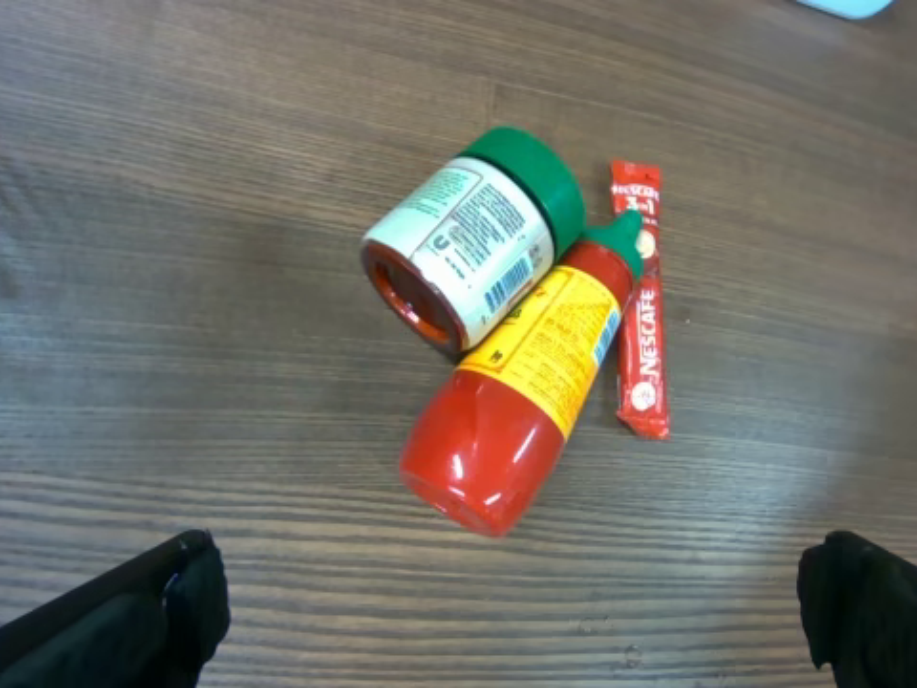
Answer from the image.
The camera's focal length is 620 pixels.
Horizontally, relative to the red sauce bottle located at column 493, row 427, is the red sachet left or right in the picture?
Right
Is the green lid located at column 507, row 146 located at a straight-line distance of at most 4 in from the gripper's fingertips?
No
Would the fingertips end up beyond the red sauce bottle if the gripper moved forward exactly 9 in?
Yes
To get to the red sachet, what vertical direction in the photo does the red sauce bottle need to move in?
Up
